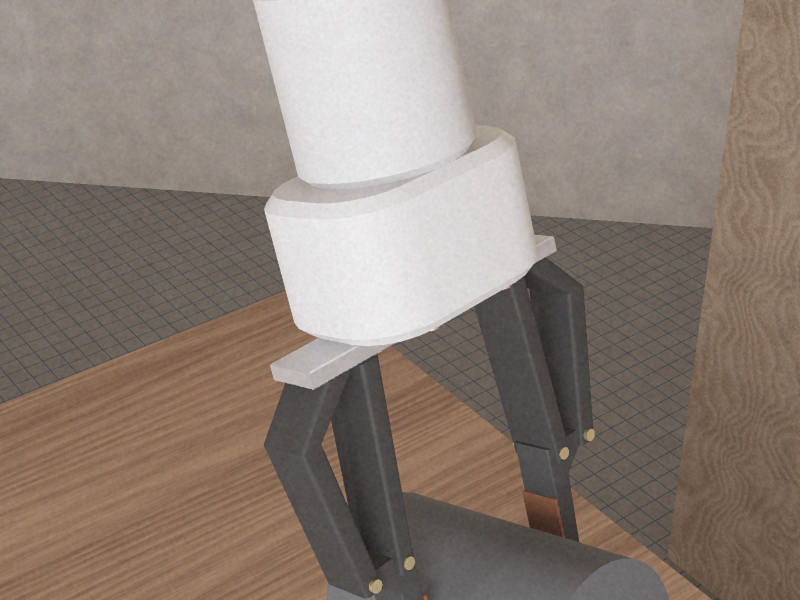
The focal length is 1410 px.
pixel (284, 307) or pixel (483, 284) farther away ... pixel (284, 307)
farther from camera (pixel (253, 434) vs pixel (696, 78)) ... pixel (696, 78)
range offset pixel (488, 58) behind pixel (319, 316) (millimetres) ... 2377
measured depth of pixel (382, 2) (millimetres) ... 407
